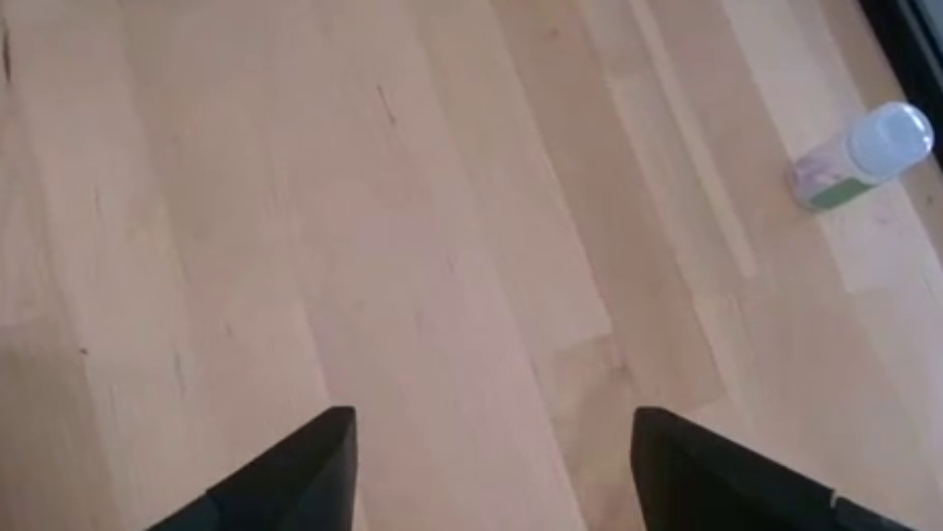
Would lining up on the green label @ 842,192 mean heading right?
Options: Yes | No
Yes
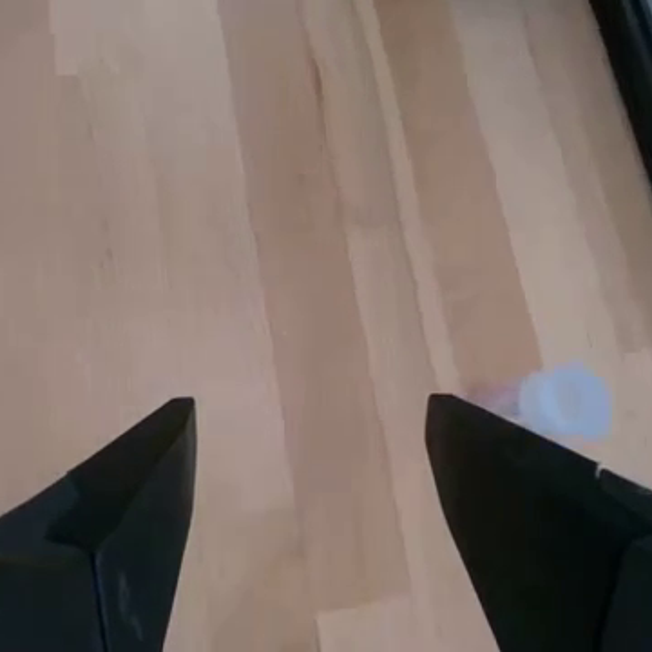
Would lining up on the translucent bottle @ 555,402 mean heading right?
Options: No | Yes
Yes
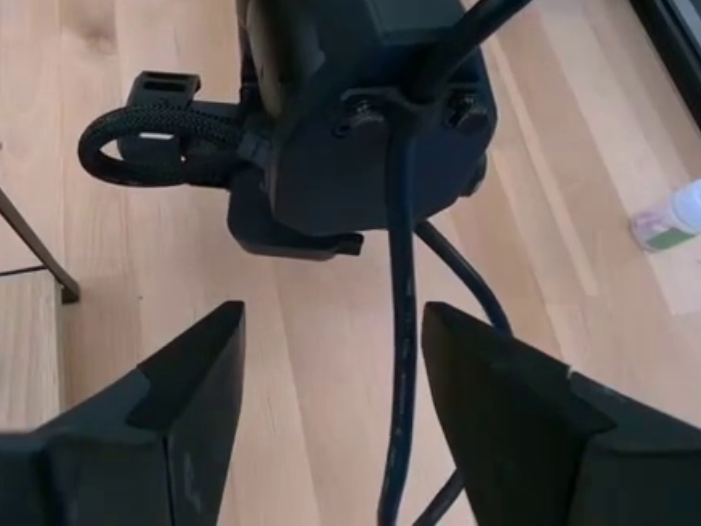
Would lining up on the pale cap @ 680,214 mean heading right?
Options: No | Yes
Yes
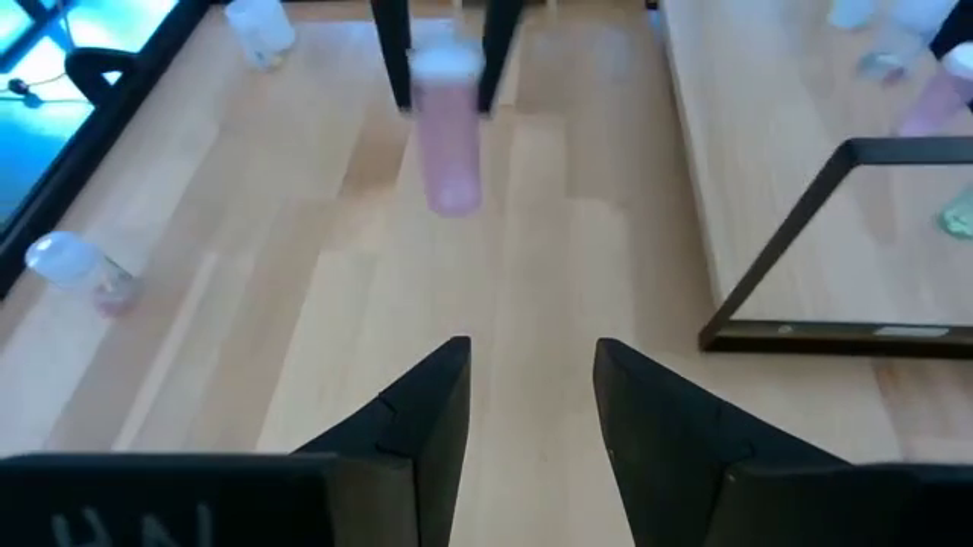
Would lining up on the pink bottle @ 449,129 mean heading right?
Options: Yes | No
No
